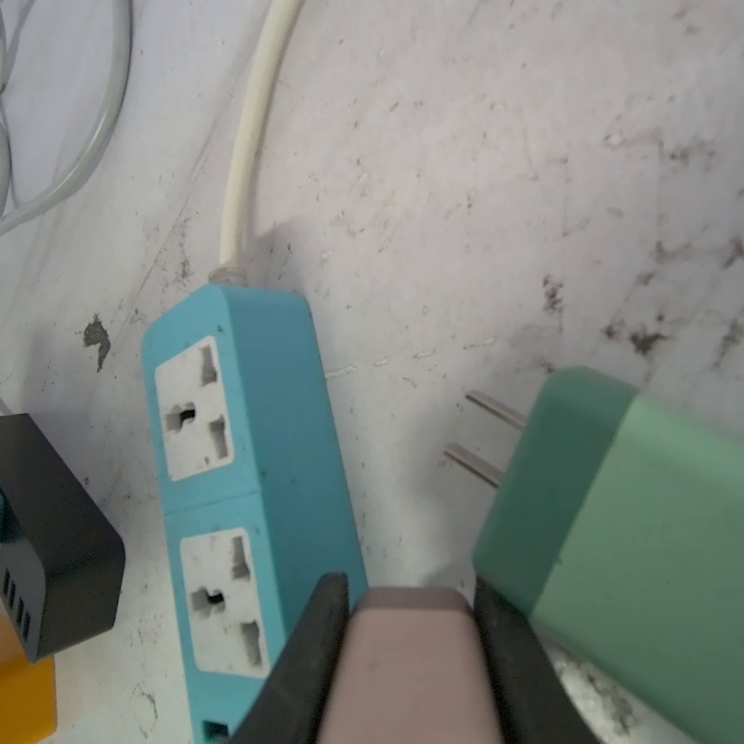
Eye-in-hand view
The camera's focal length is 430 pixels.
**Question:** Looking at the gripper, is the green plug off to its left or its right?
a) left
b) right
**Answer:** b

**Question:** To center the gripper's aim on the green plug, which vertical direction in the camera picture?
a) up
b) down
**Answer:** a

